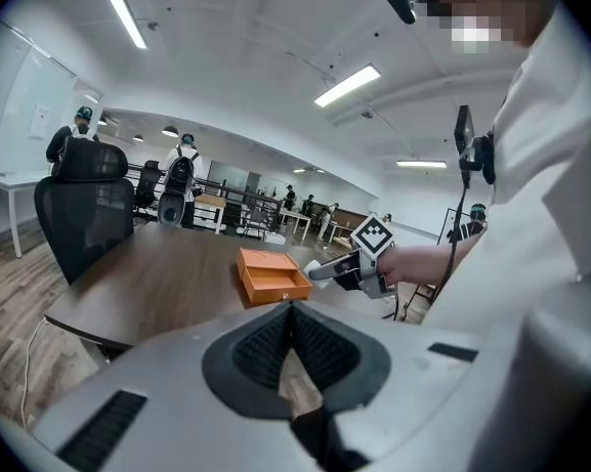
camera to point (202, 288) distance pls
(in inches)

17.8 inches

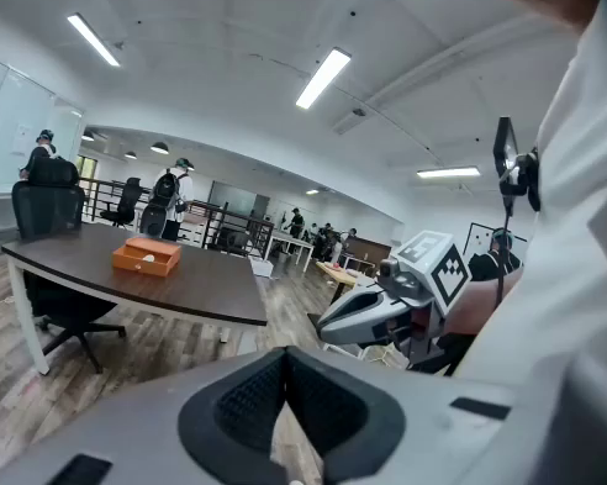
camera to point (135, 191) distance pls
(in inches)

106.8 inches

